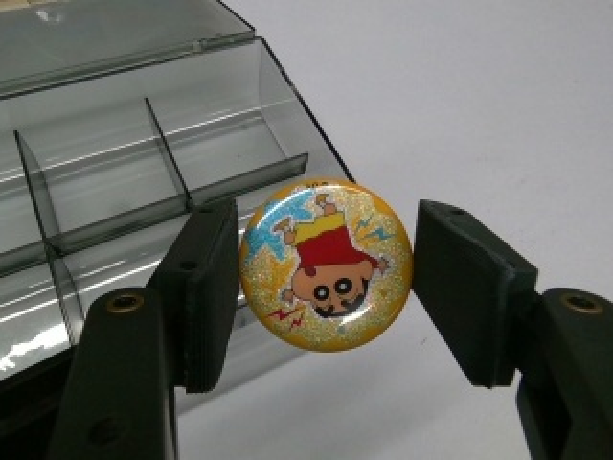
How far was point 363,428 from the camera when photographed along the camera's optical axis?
166mm

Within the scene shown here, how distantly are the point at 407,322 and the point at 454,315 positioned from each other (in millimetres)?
103

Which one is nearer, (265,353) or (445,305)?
(445,305)

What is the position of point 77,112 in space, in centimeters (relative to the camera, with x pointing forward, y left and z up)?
(20.1, 11.3, 5.8)

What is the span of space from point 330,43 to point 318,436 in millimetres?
218

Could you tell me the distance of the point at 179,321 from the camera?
0.243 feet

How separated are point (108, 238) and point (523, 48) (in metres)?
0.291

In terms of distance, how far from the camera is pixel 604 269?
0.212 m

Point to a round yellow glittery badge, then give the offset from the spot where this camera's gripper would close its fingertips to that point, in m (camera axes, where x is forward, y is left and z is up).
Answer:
(326, 265), offset (-0.015, 0.003, -0.002)

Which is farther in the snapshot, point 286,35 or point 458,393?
point 286,35

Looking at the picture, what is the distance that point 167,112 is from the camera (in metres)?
0.222

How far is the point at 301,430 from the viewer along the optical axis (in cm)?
16.4

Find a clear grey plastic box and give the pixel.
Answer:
(37,192)

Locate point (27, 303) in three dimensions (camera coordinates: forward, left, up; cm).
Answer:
(16.7, 11.5, -3.0)

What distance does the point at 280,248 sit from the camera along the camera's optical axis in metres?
0.097

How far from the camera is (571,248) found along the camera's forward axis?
0.214 metres

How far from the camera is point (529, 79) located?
0.897 feet

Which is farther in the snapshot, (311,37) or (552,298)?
(311,37)

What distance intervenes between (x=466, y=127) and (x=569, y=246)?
85 mm
